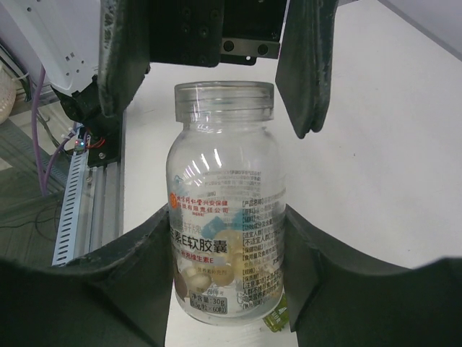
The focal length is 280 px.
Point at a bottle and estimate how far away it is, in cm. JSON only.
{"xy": [227, 189], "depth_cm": 9.9}
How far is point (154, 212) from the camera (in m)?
0.479
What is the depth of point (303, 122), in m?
0.100
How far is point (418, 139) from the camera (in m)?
0.467
